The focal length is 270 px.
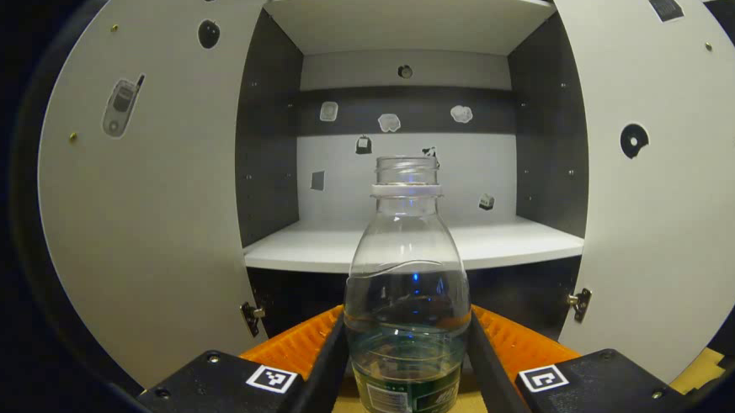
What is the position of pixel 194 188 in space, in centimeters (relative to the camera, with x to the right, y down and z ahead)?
(-17.6, -1.6, 23.0)

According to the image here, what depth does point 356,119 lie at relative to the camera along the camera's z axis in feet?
1.814

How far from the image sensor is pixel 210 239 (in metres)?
0.255

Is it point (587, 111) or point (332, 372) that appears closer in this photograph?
point (332, 372)

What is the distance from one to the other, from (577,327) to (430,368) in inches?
13.16

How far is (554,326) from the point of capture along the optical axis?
0.325 m

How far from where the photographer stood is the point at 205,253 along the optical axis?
0.797 feet

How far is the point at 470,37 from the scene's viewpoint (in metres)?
0.427

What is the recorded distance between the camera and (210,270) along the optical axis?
0.248 m

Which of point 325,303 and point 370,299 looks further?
point 325,303

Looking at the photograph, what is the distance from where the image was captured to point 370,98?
543 millimetres

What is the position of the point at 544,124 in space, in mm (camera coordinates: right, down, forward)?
(319, -168, 393)

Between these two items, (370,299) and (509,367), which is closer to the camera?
(509,367)

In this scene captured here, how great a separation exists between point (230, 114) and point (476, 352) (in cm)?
34.7

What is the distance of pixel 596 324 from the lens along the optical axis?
22.1 centimetres

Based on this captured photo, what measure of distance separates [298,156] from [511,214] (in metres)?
0.509

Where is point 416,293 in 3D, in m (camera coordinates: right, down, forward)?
(0.018, 0.040, 0.101)

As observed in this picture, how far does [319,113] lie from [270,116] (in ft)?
0.503

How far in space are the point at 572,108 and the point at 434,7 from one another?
11.85 inches

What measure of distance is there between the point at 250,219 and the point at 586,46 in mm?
561

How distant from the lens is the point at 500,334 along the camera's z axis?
100 mm

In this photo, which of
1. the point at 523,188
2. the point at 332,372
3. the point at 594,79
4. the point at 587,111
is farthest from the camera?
the point at 523,188

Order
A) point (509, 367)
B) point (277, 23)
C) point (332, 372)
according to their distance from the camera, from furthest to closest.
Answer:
point (277, 23) → point (332, 372) → point (509, 367)
